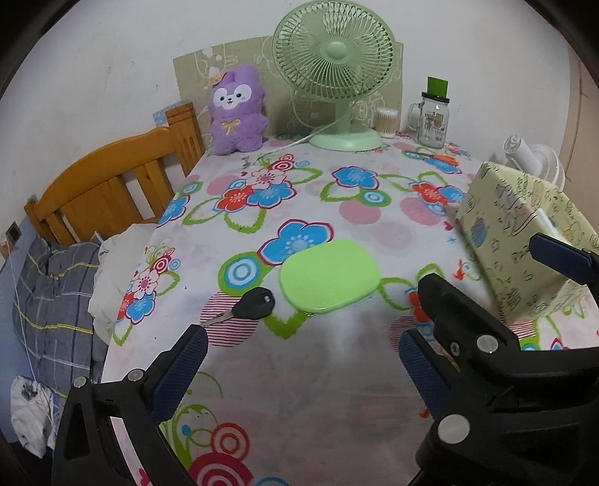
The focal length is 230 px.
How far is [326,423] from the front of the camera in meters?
0.129

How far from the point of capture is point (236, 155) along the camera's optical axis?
463mm

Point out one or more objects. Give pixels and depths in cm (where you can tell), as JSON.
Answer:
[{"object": "glass mug jar", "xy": [432, 118]}, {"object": "flat lime-green lid", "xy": [330, 279], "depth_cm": 20.7}, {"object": "purple plush toy", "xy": [238, 110], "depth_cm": 40.4}, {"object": "green desk fan", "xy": [337, 71], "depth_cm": 28.2}, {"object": "black-headed key", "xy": [251, 307], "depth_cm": 19.7}, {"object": "wooden headboard", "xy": [112, 180], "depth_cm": 50.1}]

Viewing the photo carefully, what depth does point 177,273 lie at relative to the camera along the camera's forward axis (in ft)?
0.763

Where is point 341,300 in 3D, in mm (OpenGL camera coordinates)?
(34, -33, -192)

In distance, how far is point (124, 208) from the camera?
23.09 inches

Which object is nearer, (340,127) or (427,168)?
(427,168)

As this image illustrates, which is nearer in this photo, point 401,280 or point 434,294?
point 434,294

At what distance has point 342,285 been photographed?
201 mm

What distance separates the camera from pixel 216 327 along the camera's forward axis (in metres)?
0.186

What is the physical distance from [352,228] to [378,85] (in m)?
0.298

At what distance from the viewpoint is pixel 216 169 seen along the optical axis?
1.369 ft

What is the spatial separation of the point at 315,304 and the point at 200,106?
1.893ft

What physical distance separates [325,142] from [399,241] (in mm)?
310

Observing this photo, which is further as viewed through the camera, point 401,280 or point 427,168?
point 427,168

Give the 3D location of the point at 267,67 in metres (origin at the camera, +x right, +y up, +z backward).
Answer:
(-0.083, 0.471, -0.407)

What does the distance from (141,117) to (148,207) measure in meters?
0.300

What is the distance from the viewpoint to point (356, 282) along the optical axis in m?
0.202
